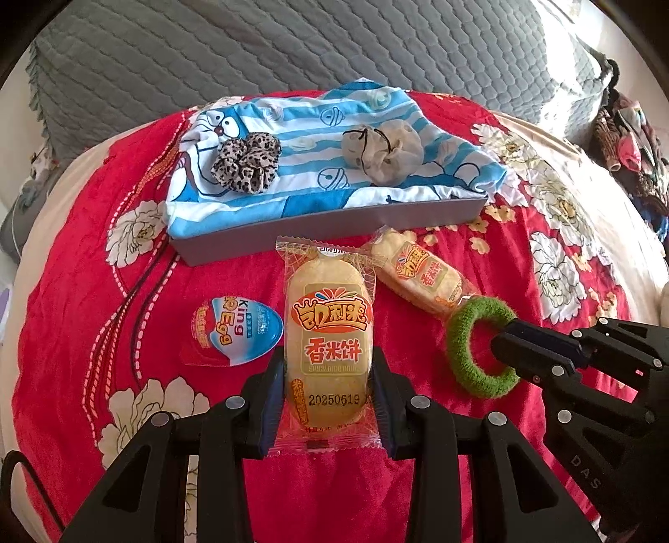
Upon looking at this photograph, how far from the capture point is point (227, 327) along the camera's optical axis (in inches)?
5.94

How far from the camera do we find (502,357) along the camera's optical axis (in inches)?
4.83

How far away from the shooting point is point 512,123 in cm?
45.9

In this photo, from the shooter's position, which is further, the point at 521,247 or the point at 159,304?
the point at 521,247

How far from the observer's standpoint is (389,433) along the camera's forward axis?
72mm

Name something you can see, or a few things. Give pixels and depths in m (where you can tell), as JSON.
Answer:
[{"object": "rice cracker pack", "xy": [329, 349], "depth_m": 0.107}, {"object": "red flowered bed cover", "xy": [96, 293]}]

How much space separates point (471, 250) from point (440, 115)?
30.7 centimetres

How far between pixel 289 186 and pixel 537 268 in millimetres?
281

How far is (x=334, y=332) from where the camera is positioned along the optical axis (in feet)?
0.360

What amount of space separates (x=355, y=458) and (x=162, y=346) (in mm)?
169

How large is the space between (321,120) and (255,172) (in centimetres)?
16.0

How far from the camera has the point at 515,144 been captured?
328 mm

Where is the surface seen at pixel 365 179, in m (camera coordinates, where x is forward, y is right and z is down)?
(0.263, 0.037, -0.117)

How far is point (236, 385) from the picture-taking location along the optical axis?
6.60 inches

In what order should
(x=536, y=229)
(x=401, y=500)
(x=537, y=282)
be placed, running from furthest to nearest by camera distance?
(x=536, y=229) → (x=537, y=282) → (x=401, y=500)

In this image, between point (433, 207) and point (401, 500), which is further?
point (433, 207)

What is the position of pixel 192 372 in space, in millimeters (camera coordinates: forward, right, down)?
(170, -106, 66)

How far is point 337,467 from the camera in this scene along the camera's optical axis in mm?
141
